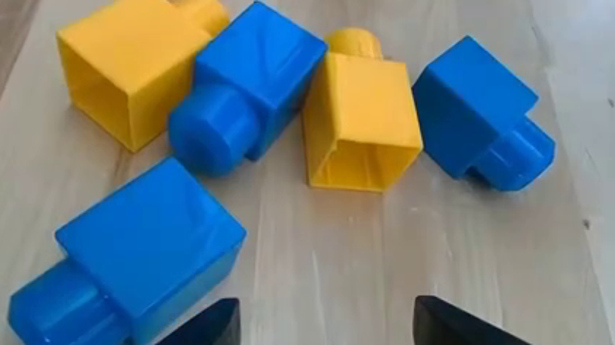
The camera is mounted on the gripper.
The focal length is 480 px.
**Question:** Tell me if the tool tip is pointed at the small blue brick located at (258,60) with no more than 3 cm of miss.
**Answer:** No

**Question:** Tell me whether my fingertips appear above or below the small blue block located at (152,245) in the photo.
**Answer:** Below

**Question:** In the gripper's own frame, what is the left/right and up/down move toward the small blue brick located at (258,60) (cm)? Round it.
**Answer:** 2 cm to the left; 5 cm up

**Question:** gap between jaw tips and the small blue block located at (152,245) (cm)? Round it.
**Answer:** Approximately 5 cm

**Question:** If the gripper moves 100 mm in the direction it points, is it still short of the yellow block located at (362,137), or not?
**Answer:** No

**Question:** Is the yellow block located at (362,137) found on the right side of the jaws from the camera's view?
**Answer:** Yes

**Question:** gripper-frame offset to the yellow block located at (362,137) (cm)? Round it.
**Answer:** 2 cm to the right; 3 cm up; 6 cm forward

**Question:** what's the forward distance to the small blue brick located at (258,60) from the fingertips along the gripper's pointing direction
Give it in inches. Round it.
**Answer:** Approximately 3 in

